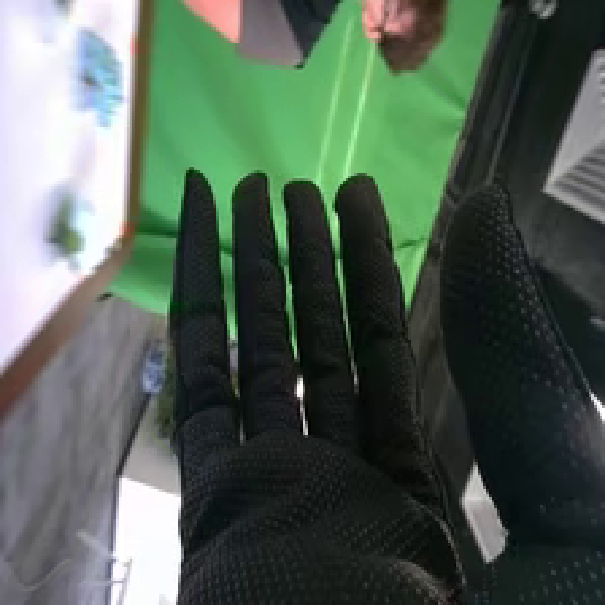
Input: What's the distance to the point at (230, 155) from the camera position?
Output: Maybe 136.7 centimetres.
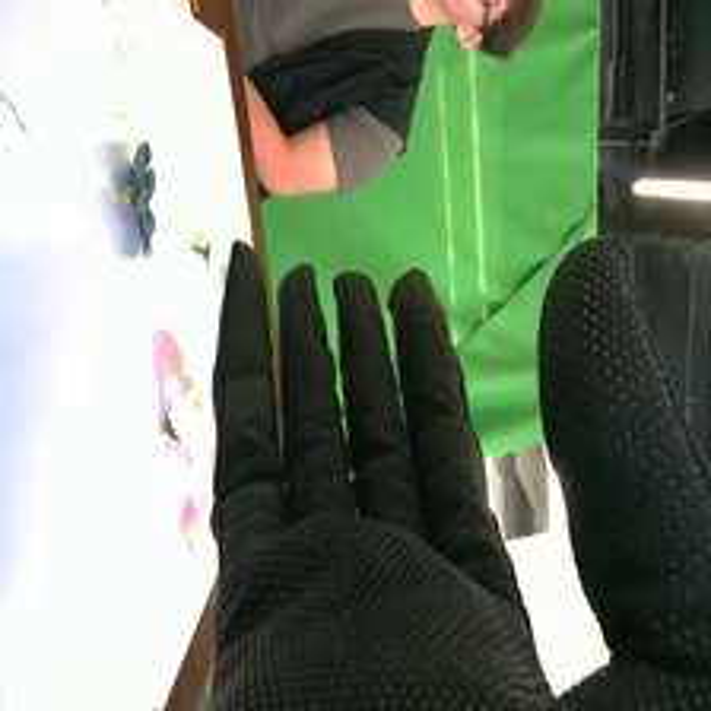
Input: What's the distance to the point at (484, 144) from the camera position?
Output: Maybe 136.9 centimetres.
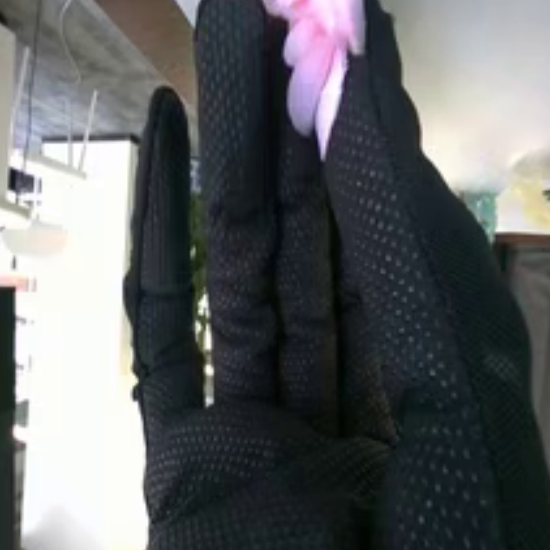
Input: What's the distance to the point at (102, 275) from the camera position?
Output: Maybe 280.0 centimetres.
